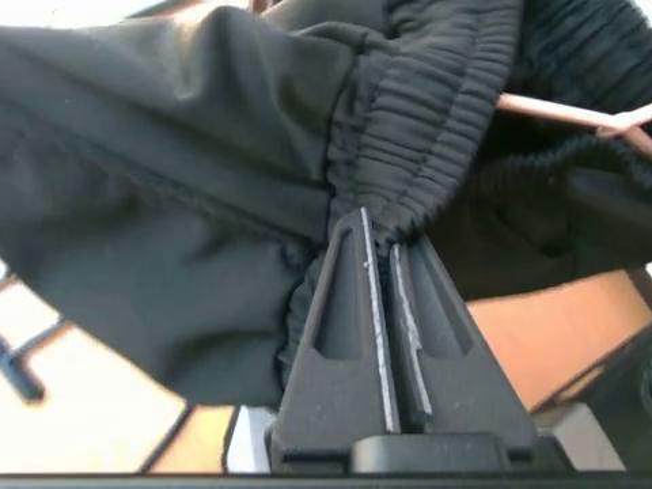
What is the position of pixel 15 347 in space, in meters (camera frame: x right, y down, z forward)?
(-0.746, 0.247, 1.081)

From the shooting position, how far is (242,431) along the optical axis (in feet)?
3.289

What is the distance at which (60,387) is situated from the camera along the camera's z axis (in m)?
1.108

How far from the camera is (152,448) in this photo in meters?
1.152

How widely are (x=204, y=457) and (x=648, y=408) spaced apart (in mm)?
1059

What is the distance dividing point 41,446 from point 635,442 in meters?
1.239

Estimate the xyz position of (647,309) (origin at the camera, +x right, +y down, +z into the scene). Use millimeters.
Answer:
(1116, 225, 1482)

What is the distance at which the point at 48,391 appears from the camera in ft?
3.620

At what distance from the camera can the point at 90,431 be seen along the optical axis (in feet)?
3.681

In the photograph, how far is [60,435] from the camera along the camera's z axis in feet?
3.620

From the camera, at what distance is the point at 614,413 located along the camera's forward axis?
1.482 feet

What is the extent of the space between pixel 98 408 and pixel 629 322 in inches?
64.71

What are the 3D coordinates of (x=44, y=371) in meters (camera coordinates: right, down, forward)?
(-0.696, 0.314, 1.108)

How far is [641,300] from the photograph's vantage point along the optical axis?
1483 millimetres

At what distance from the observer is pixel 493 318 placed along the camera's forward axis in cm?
134.7
